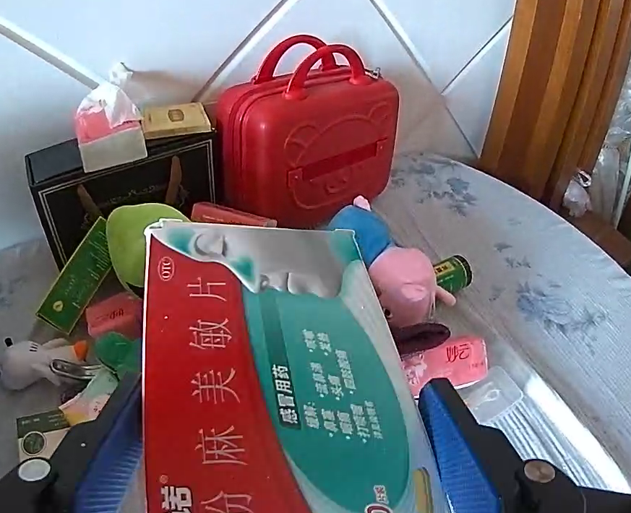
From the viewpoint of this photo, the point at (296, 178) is 67.4 centimetres away.
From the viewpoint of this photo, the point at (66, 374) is 45.3 centimetres away.
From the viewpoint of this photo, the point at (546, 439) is 49.9 centimetres away.
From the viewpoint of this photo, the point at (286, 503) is 8.6 centimetres away.
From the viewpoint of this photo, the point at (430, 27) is 85.4 centimetres away.
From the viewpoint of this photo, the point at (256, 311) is 12.3 centimetres away.
